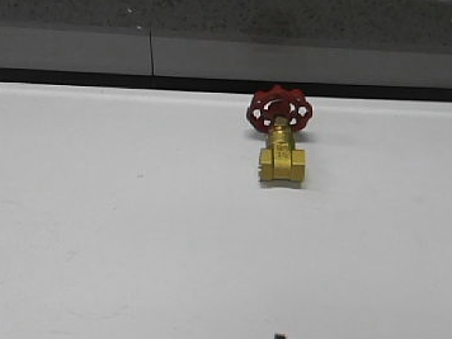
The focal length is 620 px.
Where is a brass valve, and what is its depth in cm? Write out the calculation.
Pixel: (281, 112)
Opposite edges: (274, 180), (281, 89)
Size in pixels = √((281 − 274)² + (180 − 89)²) = 91 px
Physical size ≈ 7.3 cm
Distance = focal length × physical size ÷ size in pixels = 620 × 7.3 ÷ 91 = 49.7 cm
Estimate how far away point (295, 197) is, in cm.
46.8
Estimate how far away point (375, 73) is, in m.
0.55
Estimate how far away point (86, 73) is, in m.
0.55
